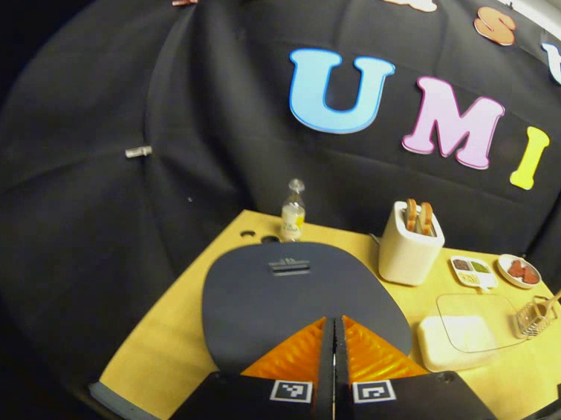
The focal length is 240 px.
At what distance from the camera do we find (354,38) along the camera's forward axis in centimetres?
55.0

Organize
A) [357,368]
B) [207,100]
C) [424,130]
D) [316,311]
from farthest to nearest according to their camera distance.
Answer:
1. [207,100]
2. [424,130]
3. [316,311]
4. [357,368]

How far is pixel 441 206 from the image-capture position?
0.705m

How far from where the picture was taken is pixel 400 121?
0.632m

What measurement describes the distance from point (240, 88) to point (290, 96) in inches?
6.92

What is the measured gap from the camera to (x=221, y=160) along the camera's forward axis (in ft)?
2.645

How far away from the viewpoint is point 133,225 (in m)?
0.778

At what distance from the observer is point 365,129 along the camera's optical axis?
0.670 meters

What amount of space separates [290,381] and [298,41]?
2.878 ft

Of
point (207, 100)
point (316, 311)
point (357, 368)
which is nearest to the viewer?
point (357, 368)

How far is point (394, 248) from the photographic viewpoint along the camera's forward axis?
50.5 cm

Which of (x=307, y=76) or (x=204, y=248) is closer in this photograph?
(x=307, y=76)

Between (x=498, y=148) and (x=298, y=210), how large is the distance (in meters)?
0.759

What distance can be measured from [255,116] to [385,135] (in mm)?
426

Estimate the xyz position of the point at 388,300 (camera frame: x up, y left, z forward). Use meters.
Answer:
(-0.117, -0.116, 0.228)

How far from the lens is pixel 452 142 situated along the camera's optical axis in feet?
1.988

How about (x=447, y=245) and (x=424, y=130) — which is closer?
(x=424, y=130)

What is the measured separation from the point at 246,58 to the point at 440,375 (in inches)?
35.88

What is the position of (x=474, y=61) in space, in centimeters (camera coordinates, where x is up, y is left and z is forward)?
(59.8, -61.0, 43.9)

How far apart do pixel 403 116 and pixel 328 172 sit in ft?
1.069

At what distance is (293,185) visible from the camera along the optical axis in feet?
2.188

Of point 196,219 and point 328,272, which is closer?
point 328,272

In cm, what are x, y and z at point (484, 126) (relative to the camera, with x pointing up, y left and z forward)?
(33.6, -67.1, 53.3)
